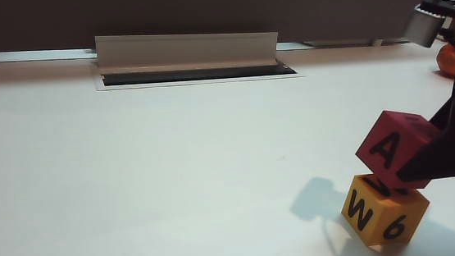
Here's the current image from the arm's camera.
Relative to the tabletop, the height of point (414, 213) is 0.037 m.
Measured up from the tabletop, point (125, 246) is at 0.000 m.
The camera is 0.255 m above the tabletop.
